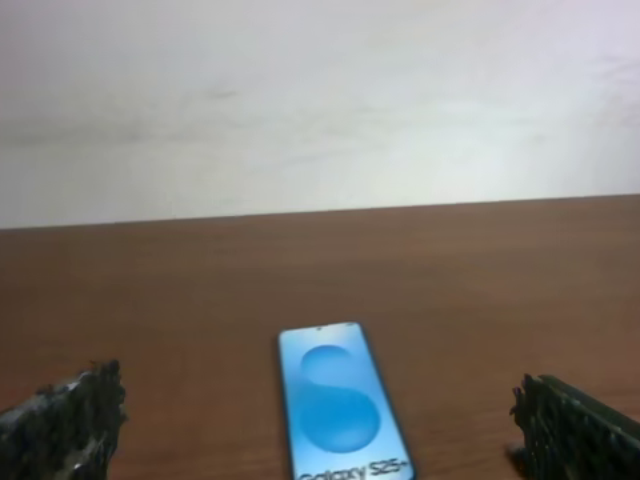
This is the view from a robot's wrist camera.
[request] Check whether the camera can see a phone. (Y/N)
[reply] Y.
